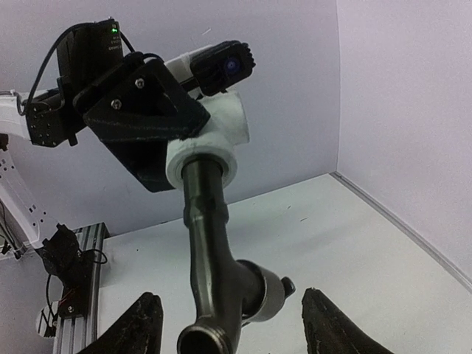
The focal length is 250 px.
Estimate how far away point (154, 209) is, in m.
0.69
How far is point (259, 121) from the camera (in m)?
0.65
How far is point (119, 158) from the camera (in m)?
0.18
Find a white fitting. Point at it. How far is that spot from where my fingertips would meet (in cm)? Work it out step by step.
Where the fingertips would meet: pixel (236, 304), depth ~ 9.4 cm
White fitting: pixel (226, 130), depth ~ 13.6 cm
Ahead = object depth - fingertip depth = 13.6 - 9.4 = 4.2 cm
Right of the fingertips ~ -0.4 cm
Down from the fingertips ~ -7.6 cm
Distance = sqrt(ahead**2 + right**2 + down**2) = sqrt(4.2**2 + (-0.4)**2 + (-7.6)**2) = 8.7 cm
